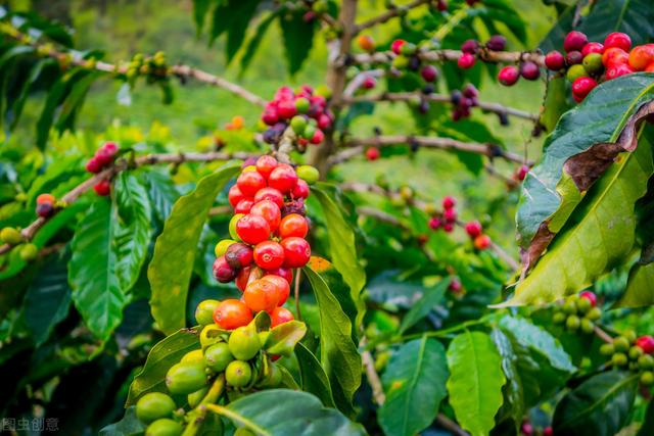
**Out of the green leaf at <591, 234> and the green coffee cherry at <185, 378>, which is closer in?**
the green coffee cherry

**What's the range from the camera to the ripe red berry cluster at <263, 241>? A rough figure will do.**
28 centimeters

**From where the camera stands, is point <559, 347> or point <11, 194> closer?**
point <559, 347>

**How far from the camera would you say point <556, 334> is? A rough figure will do.**
47 centimeters

**Estimate, in the real 3D scene, the distance from the green leaf at <591, 234> to point <11, 194>. A rough figure will do.**
45 centimeters

**How far are the green coffee cherry at <185, 378> and the unripe green berry cluster at <577, 312> from each other? A rough figure will do.**
34 centimeters

**Is the gap between the camera and the unripe green berry cluster at <577, 312> smaller than 80 centimeters?**
yes

